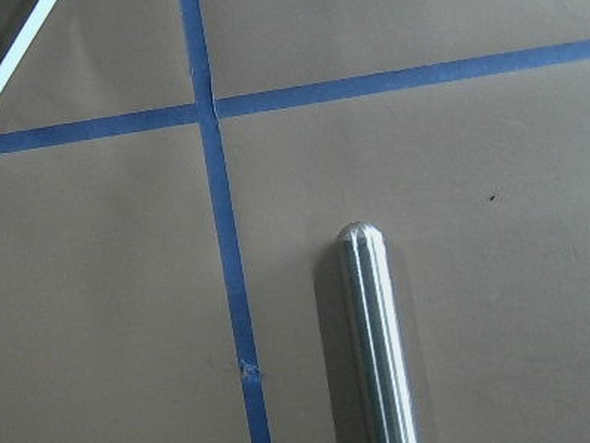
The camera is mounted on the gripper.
### If I drew a straight line from point 198,323 to point 51,430, how long would it be (millimetres)?
91 mm.

### So how far away from us is point 51,430 in this picture (millimetres)?
334 mm.

### Distance between point 72,119 and point 443,302 please
Use millimetres.
209 mm.

### Measure point 167,110 to point 373,168, straight line. Use millimetres.
108 mm.

### Depth estimate for point 167,110, please. Use millimetres.
348 mm.

